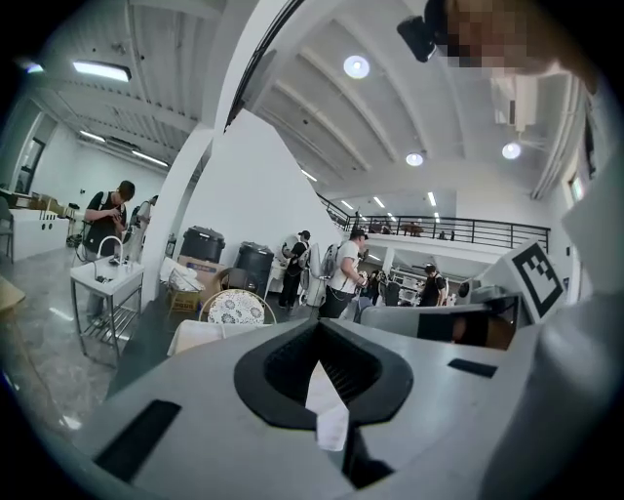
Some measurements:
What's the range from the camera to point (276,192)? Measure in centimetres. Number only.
298

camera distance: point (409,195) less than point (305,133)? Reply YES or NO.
NO

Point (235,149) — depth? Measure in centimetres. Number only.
230

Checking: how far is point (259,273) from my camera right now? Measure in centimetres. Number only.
224

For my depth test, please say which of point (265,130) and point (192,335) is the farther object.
point (265,130)

